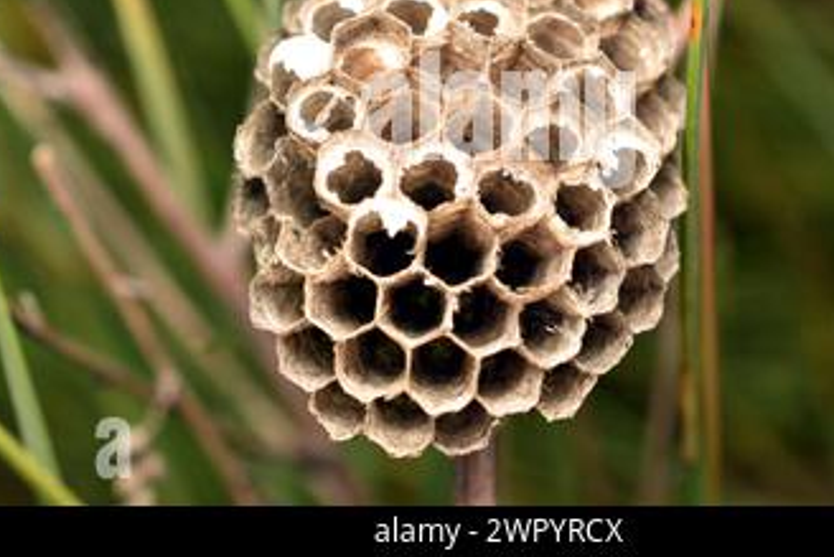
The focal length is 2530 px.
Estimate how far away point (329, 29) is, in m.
0.193
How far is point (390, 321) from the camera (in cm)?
18.6
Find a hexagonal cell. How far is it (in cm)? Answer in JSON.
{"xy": [293, 184], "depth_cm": 18.9}
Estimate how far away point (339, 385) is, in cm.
18.9
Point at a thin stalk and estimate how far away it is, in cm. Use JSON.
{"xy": [692, 169], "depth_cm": 19.0}
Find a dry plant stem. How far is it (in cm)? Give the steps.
Position in the image: (143, 326)
Edge pixels: (36, 148), (247, 504)
Span in pixels = sqrt((247 - 36)**2 + (504 - 148)**2) = 414 px
Actual span ~ 3.6 cm
Distance = focal length * actual span / span in pixels = 2530 * 3.6 / 414 = 22.0 cm
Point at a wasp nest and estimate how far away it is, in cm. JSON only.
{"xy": [461, 171], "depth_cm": 18.3}
